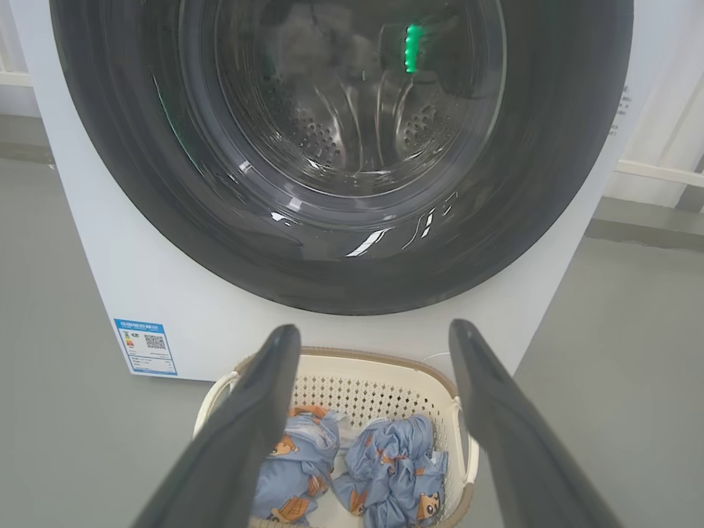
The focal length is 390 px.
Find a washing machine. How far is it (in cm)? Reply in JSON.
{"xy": [338, 149], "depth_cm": 44.3}
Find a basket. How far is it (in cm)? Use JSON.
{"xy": [370, 384], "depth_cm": 55.6}
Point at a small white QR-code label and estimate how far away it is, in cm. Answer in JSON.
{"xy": [143, 336], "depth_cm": 54.1}
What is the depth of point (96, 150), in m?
0.364
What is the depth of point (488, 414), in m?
0.080
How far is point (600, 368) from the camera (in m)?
0.793
